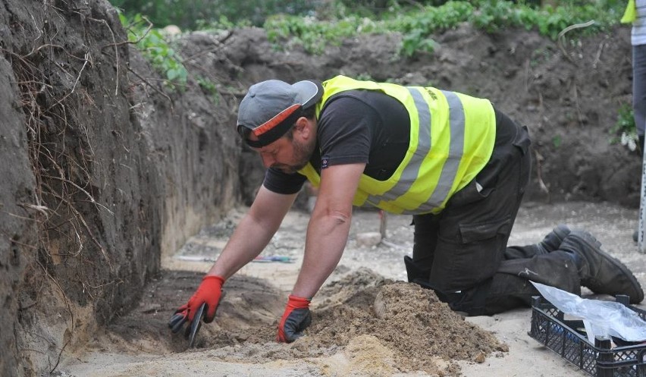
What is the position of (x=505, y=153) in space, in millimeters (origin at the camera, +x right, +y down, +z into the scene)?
(858, -164, 3344)

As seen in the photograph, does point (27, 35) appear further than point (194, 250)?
No

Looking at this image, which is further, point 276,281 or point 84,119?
point 276,281

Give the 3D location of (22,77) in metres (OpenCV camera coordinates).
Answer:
(-0.99, -0.36, 2.34)

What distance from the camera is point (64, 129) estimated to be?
2.53 meters

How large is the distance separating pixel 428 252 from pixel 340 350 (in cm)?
117

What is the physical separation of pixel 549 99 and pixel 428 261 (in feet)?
16.0

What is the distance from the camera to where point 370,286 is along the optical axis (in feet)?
11.1

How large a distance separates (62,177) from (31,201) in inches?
16.0

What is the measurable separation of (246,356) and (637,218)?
5311 mm

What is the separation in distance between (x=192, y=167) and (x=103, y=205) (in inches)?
121

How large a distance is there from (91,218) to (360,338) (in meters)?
1.15

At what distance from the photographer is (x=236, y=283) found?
4168 mm

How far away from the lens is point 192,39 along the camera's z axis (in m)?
7.39

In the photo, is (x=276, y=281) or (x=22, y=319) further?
(x=276, y=281)

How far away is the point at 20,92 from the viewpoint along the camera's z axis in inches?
85.8

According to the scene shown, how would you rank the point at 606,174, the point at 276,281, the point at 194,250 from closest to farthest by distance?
the point at 276,281 → the point at 194,250 → the point at 606,174

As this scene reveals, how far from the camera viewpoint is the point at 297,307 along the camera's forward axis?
9.35ft

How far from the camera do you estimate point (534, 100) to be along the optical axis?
7961 millimetres

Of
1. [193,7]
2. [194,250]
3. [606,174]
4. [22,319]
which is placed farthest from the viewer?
[193,7]

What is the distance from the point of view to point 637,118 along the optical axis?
5.58 m

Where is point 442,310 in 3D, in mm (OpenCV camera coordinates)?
(490, 501, 2916)

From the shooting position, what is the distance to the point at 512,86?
802 cm
